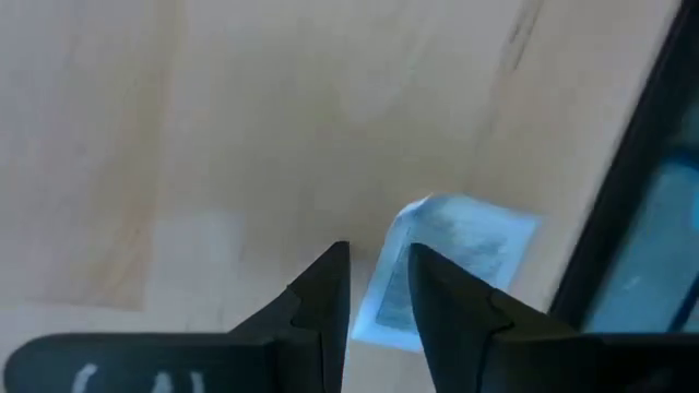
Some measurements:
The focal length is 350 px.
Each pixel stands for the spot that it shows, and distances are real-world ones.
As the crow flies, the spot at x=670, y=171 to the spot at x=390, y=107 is 9 cm.
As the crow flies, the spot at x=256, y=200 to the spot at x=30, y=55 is 6 cm.
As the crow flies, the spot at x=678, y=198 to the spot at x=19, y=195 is 20 cm.
